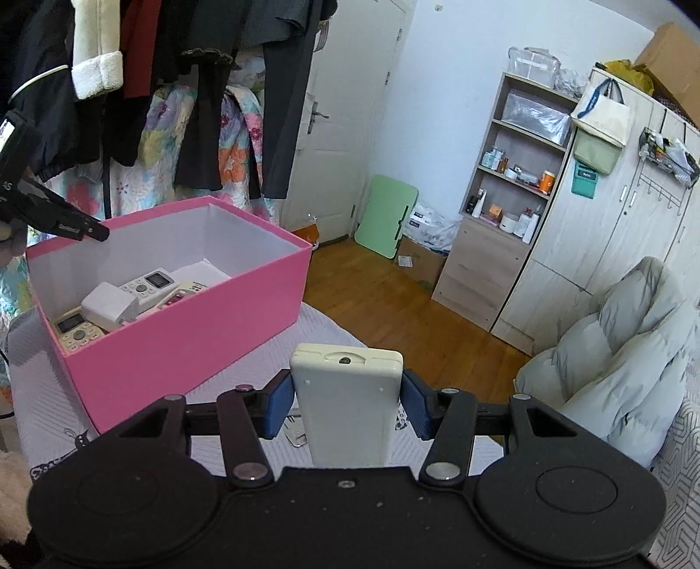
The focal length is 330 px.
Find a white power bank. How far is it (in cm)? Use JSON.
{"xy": [346, 388], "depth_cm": 12.7}
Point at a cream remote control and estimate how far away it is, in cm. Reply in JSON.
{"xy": [152, 287], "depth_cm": 37.3}
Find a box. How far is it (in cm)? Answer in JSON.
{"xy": [266, 301], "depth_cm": 33.3}
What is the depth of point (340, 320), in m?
1.699
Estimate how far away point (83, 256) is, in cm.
29.0
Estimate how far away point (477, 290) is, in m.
1.899
